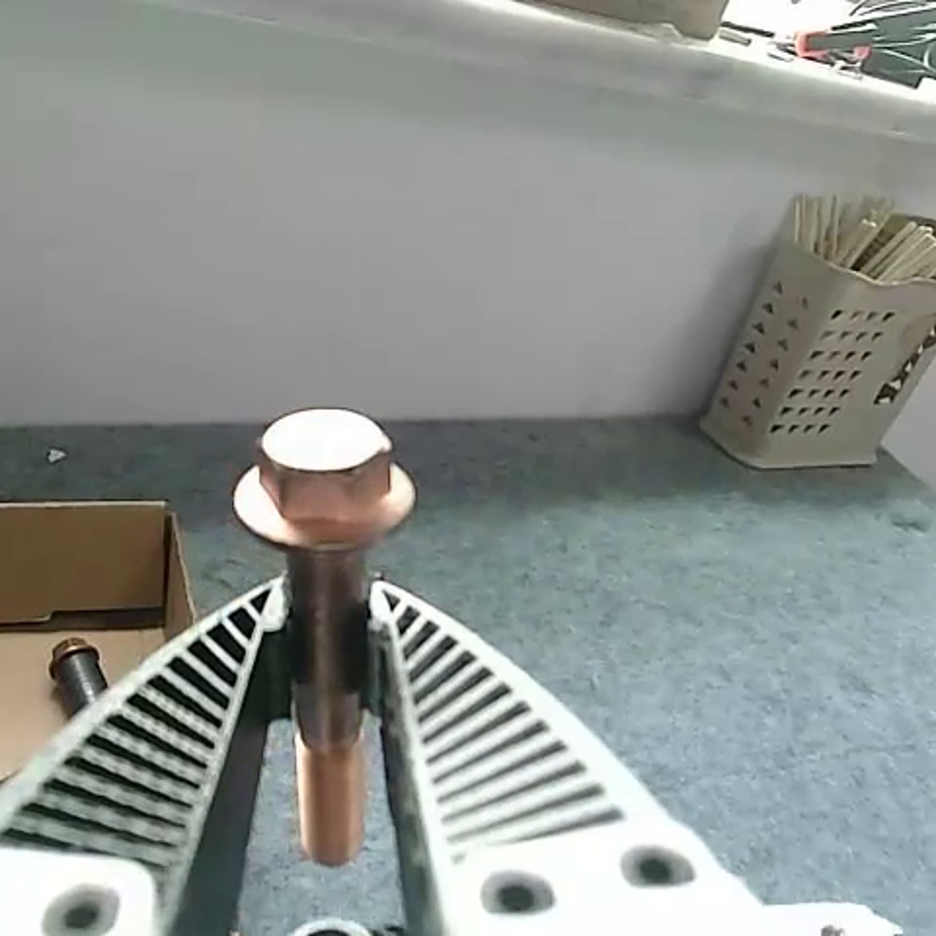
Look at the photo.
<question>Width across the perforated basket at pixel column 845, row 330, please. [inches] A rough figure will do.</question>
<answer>6in</answer>
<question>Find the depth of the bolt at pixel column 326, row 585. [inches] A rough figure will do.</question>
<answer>5in</answer>
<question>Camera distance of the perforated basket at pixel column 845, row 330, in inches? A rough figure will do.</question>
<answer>24in</answer>
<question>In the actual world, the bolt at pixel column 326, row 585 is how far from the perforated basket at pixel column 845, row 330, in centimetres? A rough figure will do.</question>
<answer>61cm</answer>
